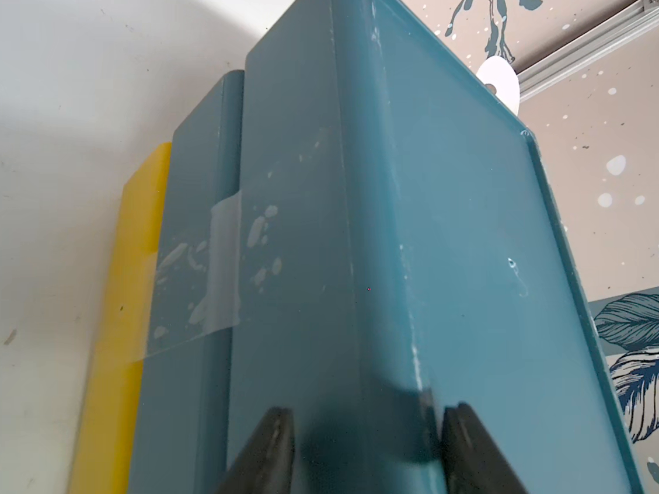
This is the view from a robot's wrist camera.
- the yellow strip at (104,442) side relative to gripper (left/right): left
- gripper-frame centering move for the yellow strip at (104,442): 11.7 cm to the left and 8.2 cm down
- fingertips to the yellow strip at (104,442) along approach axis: 4.7 cm
